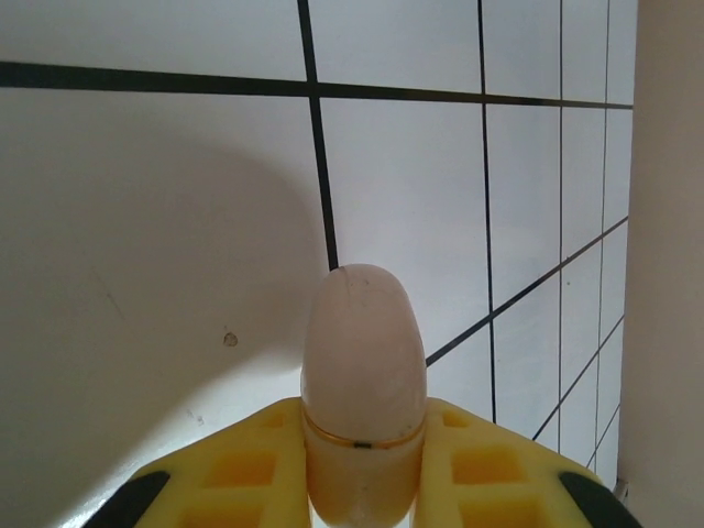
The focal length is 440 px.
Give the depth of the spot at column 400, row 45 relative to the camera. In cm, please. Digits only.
14.3

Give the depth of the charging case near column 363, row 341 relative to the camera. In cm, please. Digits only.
7.4

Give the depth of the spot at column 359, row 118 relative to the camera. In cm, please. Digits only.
13.2

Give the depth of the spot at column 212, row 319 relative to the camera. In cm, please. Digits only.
10.2

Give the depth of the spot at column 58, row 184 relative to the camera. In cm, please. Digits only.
7.7

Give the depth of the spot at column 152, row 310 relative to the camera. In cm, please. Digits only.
9.2

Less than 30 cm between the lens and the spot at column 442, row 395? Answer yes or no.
Yes.

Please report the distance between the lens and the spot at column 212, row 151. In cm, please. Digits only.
9.8

